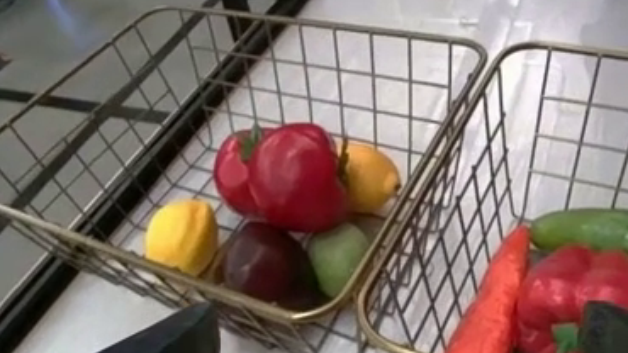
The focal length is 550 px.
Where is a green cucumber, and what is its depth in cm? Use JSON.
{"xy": [618, 233], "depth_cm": 33.8}
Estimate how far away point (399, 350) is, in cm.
21.6
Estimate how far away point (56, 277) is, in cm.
43.6
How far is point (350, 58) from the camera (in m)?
0.586
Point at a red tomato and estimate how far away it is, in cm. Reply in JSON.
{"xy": [296, 177], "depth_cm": 34.3}
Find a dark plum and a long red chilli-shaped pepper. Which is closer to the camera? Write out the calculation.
Dark plum: pixel (260, 257), depth ≈ 34.4 cm
Long red chilli-shaped pepper: pixel (487, 328), depth ≈ 31.1 cm
Compare the depths: 31.1 < 34.4
Answer: long red chilli-shaped pepper
